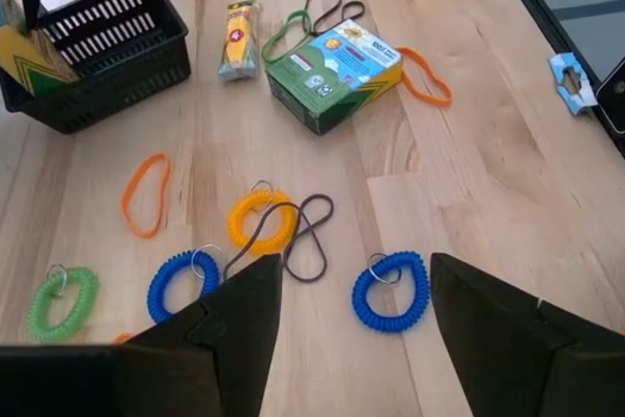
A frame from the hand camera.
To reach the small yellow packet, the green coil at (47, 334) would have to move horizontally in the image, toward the right.
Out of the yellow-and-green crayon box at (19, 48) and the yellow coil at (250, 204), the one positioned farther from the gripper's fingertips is the yellow-and-green crayon box.
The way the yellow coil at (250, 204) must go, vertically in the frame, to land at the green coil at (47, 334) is down.
